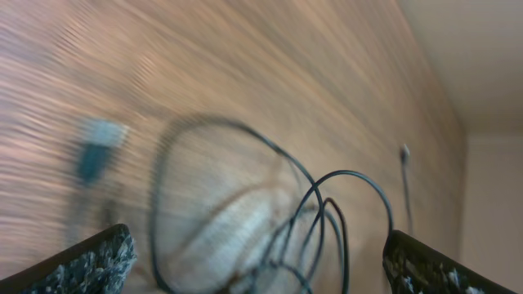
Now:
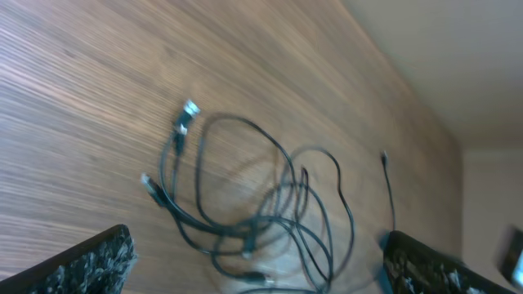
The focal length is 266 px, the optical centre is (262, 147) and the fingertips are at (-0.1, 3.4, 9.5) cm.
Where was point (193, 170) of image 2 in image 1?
[144, 215]
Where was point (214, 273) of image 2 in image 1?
out of view
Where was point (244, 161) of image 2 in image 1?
[236, 186]
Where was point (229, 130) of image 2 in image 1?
[210, 138]
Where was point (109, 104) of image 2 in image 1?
out of view
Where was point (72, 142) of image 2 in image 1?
out of view
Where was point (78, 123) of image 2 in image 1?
out of view
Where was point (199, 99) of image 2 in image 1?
[156, 87]
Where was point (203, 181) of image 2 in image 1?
[166, 231]
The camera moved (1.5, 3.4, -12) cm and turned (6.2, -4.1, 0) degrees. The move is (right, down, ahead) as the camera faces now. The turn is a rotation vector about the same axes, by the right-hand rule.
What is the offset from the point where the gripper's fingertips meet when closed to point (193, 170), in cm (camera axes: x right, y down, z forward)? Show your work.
In image 1: (144, 215)
Lens distortion: small
Corrected for the turn = (144, 215) rotated by (-6.2, 4.1, 0) degrees = (163, 244)
Disparity in y = 244 − 170 = 74 px
Pixels from centre = 244 − 147 = 97 px
Depth = (focal length × move down − pixels from centre × move ahead) ÷ disparity = (266 × 3.4 − 97 × (-12)) ÷ 74 = (904.4 − (-1164)) ÷ 74 = 2068.4 ÷ 74 = 28.0 cm
Right of the camera = (x − centre x) × depth ÷ focal length = (193 − 262) × 28.0 ÷ 266 = -7.3 cm
Down from the camera = (y − centre y) × depth ÷ focal length = (170 − 147) × 28.0 ÷ 266 = 2.4 cm
From the fingertips = (right, down, depth) − fingertips = (-7.3, 2.4, 28.0) − (-0.1, 3.4, 9.5) = (-7.2, -1.0, 18.5) cm
Between the fingers? no
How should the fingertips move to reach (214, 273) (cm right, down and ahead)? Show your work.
In image 1: out of view, so can't triangulate
Depth ≈ 27.6 cm
Right of the camera = (x − centre x) × depth ÷ focal length = (214 − 262) × 27.6 ÷ 266 = -5.0 cm
Down from the camera = (y − centre y) × depth ÷ focal length = (273 − 147) × 27.6 ÷ 266 = 13.1 cm
From the fingertips = (right, down, depth) − fingertips = (-5.0, 13.1, 27.6) − (-0.1, 3.4, 9.5) = (-4.9, 9.7, 18.1) cm
Between the fingers? no
